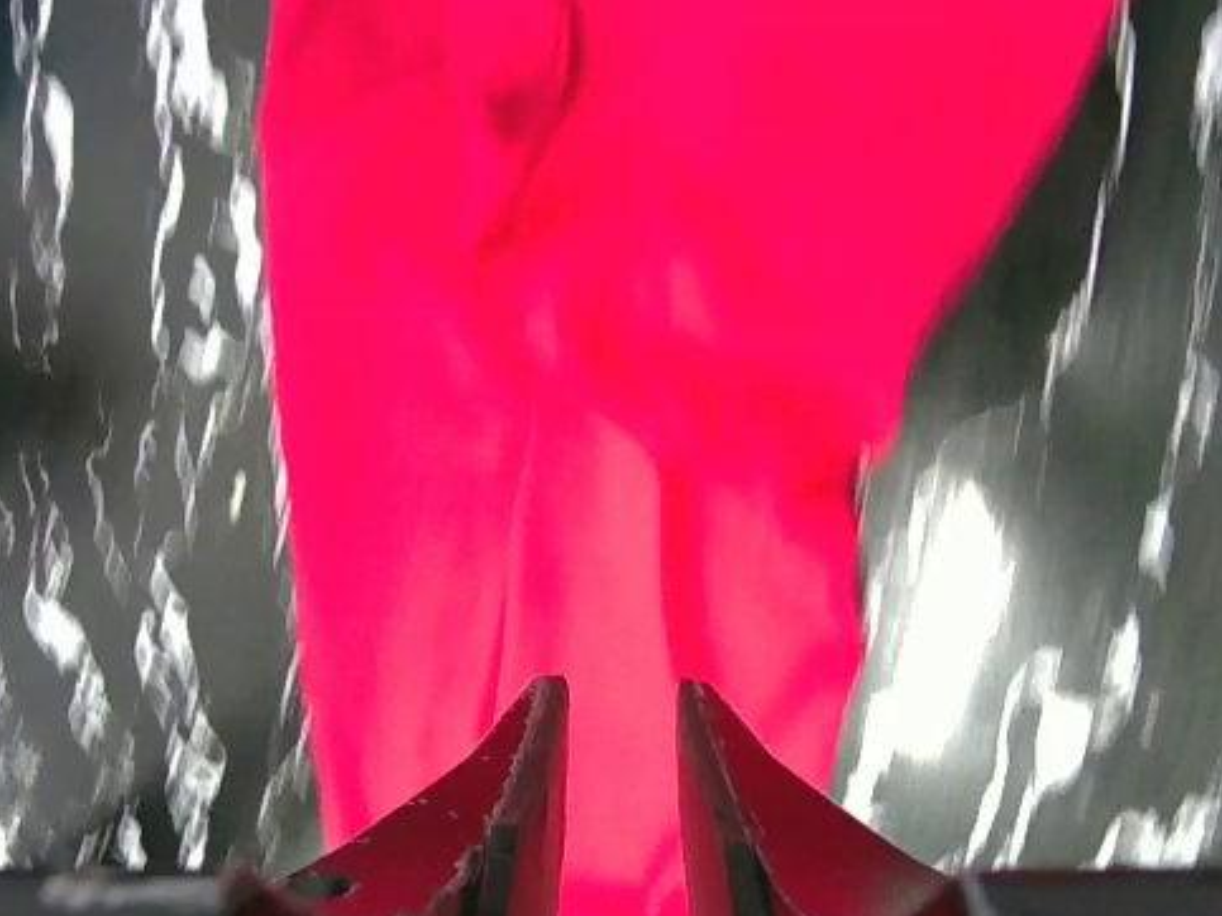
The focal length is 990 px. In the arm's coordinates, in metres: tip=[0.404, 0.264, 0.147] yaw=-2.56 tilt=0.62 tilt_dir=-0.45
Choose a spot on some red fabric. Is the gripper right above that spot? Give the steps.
Red fabric: at (628, 221)
Going straight down, the gripper lands at: (787, 492)
Gap right in the image ≈ -0.042 m
Gap up in the image ≈ 0.067 m
Image right, in the arm's axes = (cos(yaw), sin(yaw)) = (cos(-2.56), sin(-2.56)) = (-0.836, -0.549)
Image up, in the arm's axes = (-sin(yaw), cos(yaw)) = (0.549, -0.836)
Move = gap right * image right + gap up * image up = -0.042 * (-0.836, -0.549) + 0.067 * (0.549, -0.836) = (0.072, -0.033) m
New position = tip + move = (0.404, 0.264) + (0.072, -0.033) = (0.476, 0.231) m
Distance to move = sqrt(0.072^2 + (-0.033)^2) = 0.079 m
Lined up (within 0.02 m)? 0.079 >= 0.02, so no
